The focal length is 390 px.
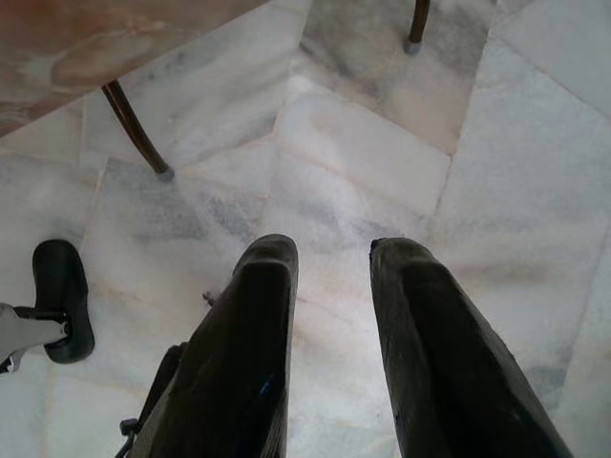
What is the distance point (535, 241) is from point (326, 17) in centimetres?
53.6

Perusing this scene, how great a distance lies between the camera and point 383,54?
2.161 feet

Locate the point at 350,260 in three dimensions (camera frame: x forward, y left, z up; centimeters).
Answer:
(65.6, -7.5, -6.3)

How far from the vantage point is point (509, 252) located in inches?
27.09

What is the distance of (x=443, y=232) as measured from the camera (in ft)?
2.214

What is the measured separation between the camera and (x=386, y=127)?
0.660 metres

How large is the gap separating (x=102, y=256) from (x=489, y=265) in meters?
0.657

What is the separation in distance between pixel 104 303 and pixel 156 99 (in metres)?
0.341

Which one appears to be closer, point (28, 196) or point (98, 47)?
point (98, 47)

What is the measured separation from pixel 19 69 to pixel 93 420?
0.556 m

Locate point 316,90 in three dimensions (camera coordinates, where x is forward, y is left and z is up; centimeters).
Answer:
(64.8, -1.7, 22.4)

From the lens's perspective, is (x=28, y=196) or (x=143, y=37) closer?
(x=143, y=37)

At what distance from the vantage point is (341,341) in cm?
65.6

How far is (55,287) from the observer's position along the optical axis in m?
0.592

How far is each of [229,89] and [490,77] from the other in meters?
0.456

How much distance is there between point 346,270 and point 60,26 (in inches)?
19.70

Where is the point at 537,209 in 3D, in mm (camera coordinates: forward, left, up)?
(693, -415, 26)

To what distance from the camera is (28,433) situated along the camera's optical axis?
61.2 cm

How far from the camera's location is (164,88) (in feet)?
2.056

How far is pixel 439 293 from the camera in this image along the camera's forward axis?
0.067 metres

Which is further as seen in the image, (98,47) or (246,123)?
(246,123)
